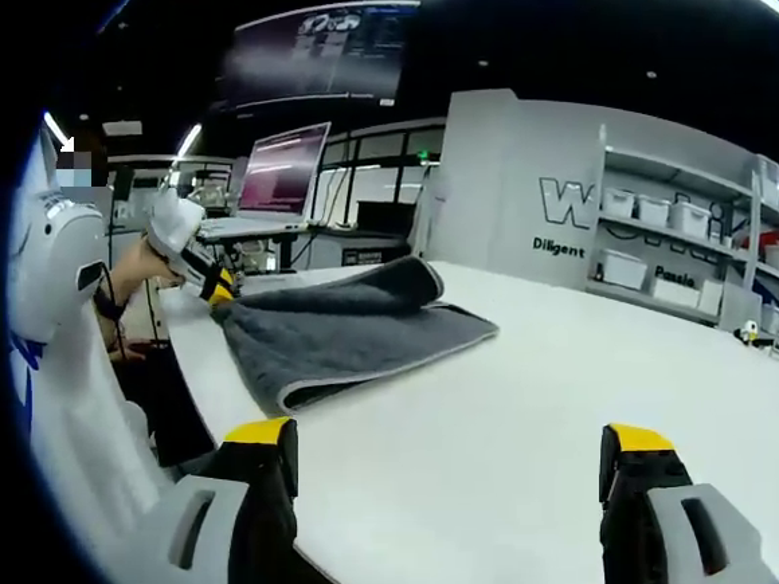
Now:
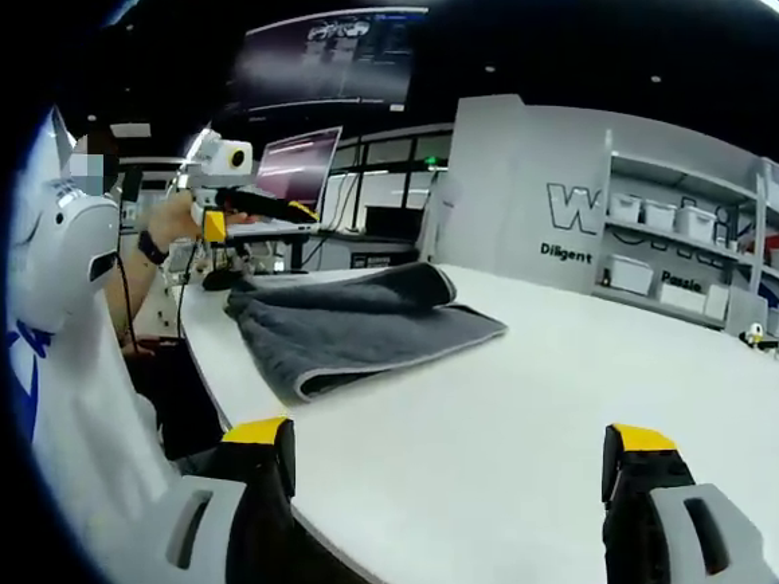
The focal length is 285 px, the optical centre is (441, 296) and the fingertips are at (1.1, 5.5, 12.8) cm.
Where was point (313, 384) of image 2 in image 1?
[297, 396]
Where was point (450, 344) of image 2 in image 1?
[440, 348]
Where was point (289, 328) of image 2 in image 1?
[273, 334]
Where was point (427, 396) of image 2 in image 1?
[416, 406]
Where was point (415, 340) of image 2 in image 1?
[403, 343]
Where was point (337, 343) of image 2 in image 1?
[322, 349]
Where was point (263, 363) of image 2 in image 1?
[247, 373]
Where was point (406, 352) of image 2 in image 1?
[393, 359]
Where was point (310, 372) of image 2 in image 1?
[293, 384]
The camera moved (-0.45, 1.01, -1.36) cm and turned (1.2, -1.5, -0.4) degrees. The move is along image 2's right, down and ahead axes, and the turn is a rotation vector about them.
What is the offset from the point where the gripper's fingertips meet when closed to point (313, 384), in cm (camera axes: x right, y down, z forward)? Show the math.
Match in image 1: (297, 396)
Lens distortion: too large to triangulate
Depth ≈ 22.6 cm
Right of the camera ≈ -11.4 cm
Down from the camera ≈ 7.8 cm
Offset = (right, down, depth) − fingertips = (-11.4, 7.8, 22.6) − (1.1, 5.5, 12.8) = (-12.5, 2.3, 9.8) cm
If I closed now, would that point be between the fingertips? no
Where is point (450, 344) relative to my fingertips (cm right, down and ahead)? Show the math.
Match in image 1: (440, 348)
Lens distortion: small
Corrected for the turn = (440, 348) rotated by (-1.2, 1.5, 0.4) degrees = (447, 354)
Shift in y = 354 − 344 = 10 px
Pixels from centre = 354 − 296 = 58 px
Depth = (focal length × move down − pixels from centre × move ahead) / shift = (285 × 1.01 − 58 × (-1.36)) / 10 = (287.85 − (-78.88)) / 10 = 366.73 / 10 = 36.7 cm
Right of the camera = (x − centre x) × depth / focal length = (450 − 441) × 36.7 / 285 = 1.2 cm
Down from the camera = (y − centre y) × depth / focal length = (344 − 296) × 36.7 / 285 = 6.2 cm
Offset = (right, down, depth) − fingertips = (1.2, 6.2, 36.7) − (1.1, 5.5, 12.8) = (0.1, 0.7, 23.9) cm
If I closed now, would that point be between the fingertips? no
